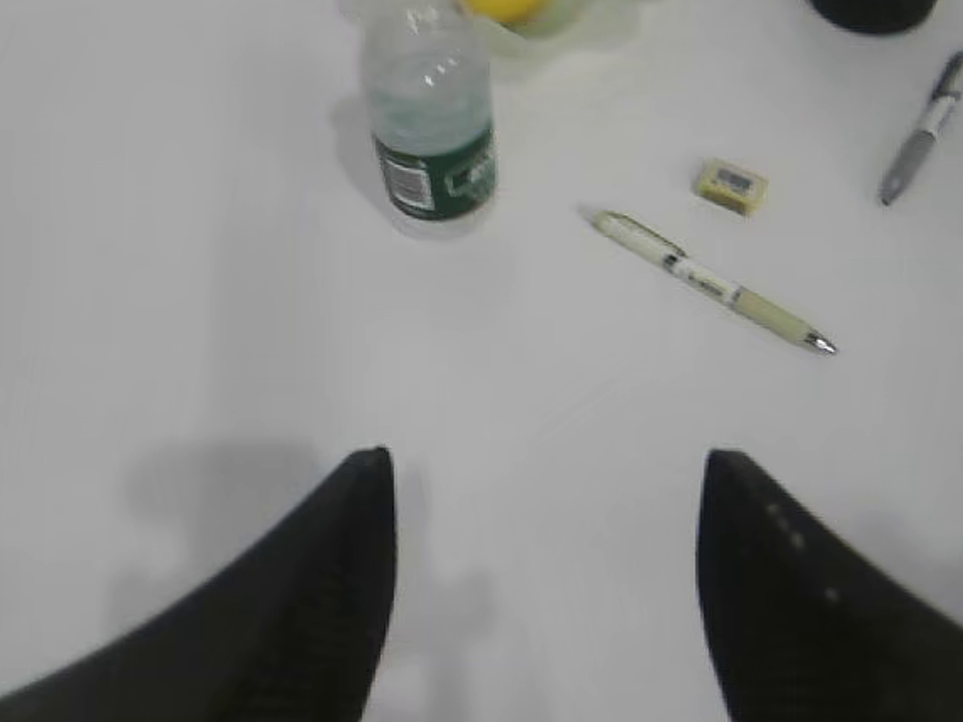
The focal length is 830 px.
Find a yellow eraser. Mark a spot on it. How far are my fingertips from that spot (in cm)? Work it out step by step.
Where the fingertips would meet: pixel (546, 531), depth ≈ 12.0 cm
Yellow eraser: pixel (726, 184), depth ≈ 44.7 cm
Ahead = object depth - fingertip depth = 44.7 - 12.0 = 32.7 cm
Right of the fingertips ≈ 10.4 cm
Down from the fingertips ≈ -9.1 cm
Total distance = √(ahead² + right² + down²) = √(32.7² + 10.4² + (-9.1)²) = 35.5 cm
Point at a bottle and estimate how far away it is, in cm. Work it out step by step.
Position in the image: (423, 53)
Edge pixels: (361, 71), (487, 62)
Size in the image = √((487 - 361)² + (71 - 62)²) = 126 px
Actual size ≈ 5.4 cm
Depth = focal length × actual size / size in the image = 830 × 5.4 / 126 = 35.6 cm
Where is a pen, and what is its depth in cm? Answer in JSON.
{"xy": [962, 66], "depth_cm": 49.0}
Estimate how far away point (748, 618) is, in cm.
9.7
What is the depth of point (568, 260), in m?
0.437
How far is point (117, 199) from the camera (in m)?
0.464
